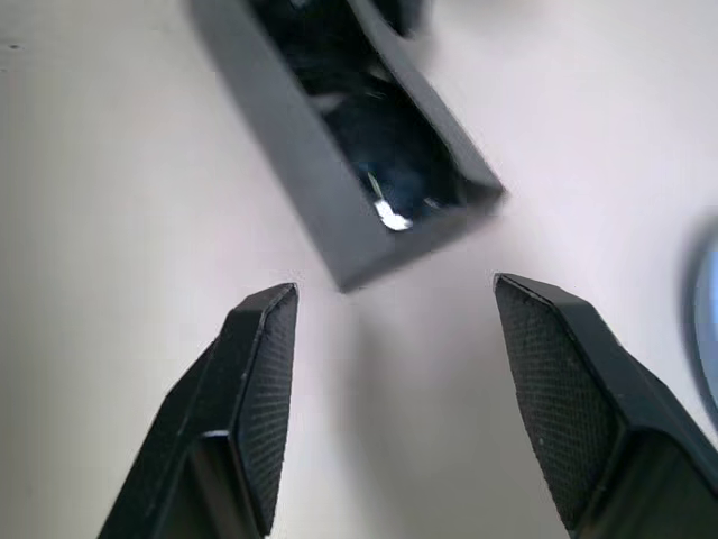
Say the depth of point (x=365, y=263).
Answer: approx. 15.6 cm
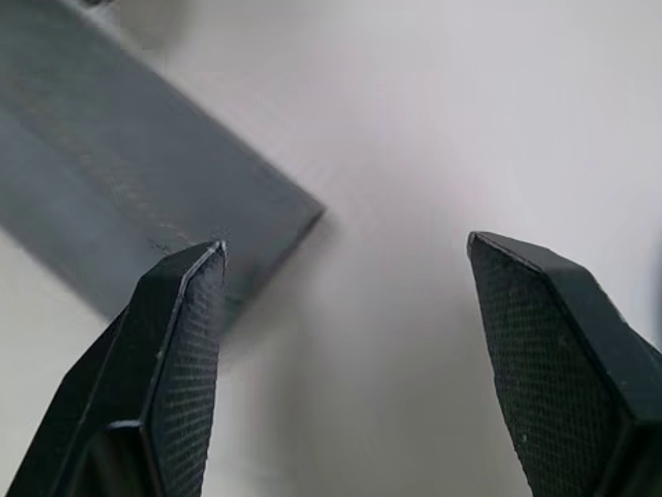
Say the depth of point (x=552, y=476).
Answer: approx. 7.3 cm
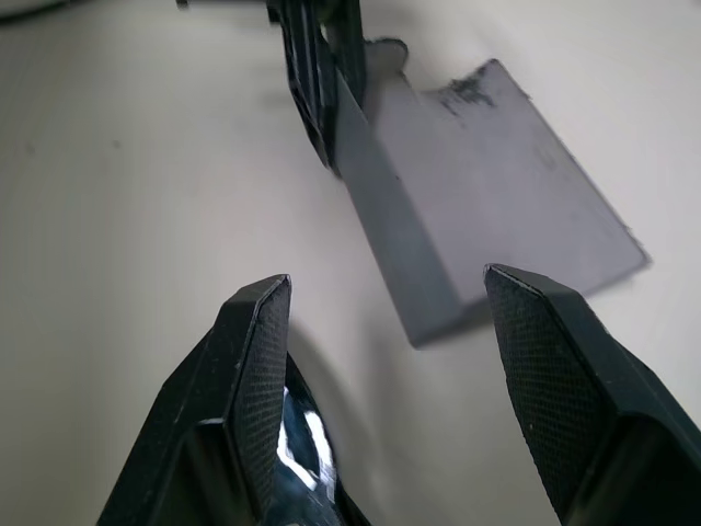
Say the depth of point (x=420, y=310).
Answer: approx. 16.6 cm
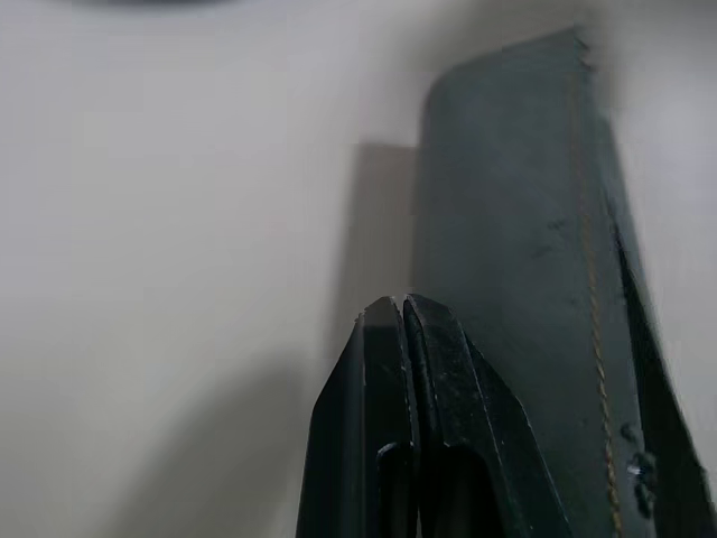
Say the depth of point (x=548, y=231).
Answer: approx. 9.8 cm
